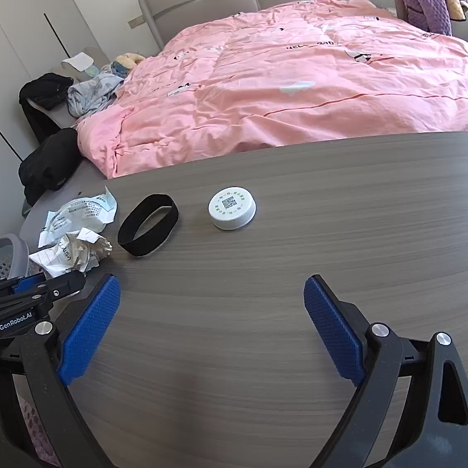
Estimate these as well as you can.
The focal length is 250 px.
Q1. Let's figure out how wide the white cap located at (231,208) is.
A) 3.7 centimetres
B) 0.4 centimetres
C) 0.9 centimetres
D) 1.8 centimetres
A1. A

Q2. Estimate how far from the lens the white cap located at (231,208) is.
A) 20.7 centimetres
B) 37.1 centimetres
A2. A

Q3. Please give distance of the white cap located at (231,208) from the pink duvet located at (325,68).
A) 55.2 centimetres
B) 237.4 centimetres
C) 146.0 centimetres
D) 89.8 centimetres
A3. A

